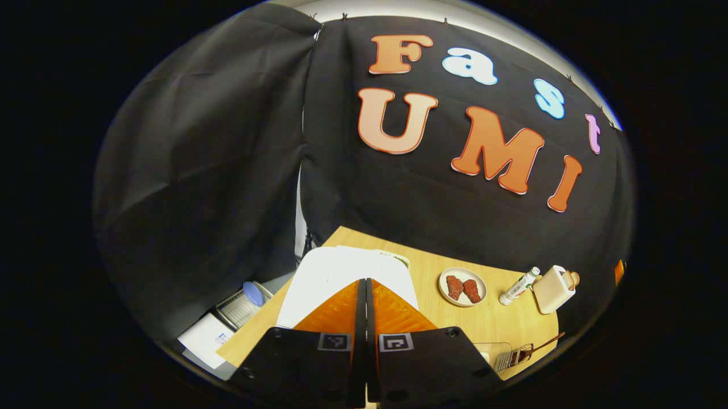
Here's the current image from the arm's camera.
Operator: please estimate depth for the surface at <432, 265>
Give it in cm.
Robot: 66.8cm
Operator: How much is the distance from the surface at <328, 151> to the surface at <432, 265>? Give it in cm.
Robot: 76.9cm
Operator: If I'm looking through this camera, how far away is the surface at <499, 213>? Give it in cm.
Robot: 64.1cm
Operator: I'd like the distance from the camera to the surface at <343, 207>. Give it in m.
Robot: 0.969m
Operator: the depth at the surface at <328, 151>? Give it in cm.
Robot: 86.9cm
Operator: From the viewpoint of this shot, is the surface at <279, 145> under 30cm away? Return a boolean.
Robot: false
